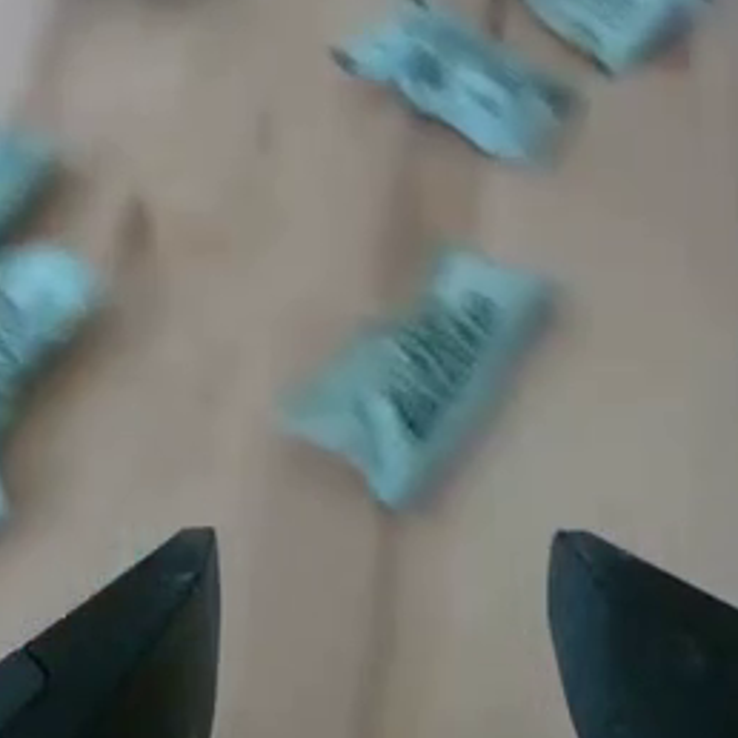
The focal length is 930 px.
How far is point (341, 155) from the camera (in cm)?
22.0
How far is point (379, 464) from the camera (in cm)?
17.6
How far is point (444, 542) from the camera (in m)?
0.173
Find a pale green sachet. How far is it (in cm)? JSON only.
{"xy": [393, 410], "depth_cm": 17.8}
